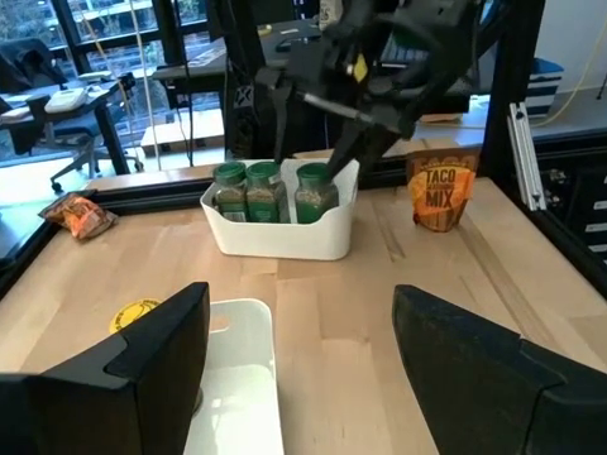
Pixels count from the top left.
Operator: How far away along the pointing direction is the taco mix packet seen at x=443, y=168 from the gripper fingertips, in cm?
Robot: around 39.2 cm
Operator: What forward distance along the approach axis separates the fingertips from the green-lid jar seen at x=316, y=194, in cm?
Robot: around 38.1 cm
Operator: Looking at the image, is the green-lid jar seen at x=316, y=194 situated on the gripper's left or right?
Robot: right
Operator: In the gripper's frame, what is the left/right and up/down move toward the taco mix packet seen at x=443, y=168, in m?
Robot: 0.216 m to the right; 0.041 m down
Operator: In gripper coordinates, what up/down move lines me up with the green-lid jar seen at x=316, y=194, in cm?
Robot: 7.0 cm down
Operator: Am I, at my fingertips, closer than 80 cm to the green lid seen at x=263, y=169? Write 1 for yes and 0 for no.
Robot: 1
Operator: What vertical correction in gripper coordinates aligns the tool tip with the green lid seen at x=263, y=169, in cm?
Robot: 4.8 cm down
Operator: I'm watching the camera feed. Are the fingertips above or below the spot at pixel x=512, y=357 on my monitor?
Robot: above
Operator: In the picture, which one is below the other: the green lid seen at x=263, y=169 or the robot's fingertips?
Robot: the robot's fingertips
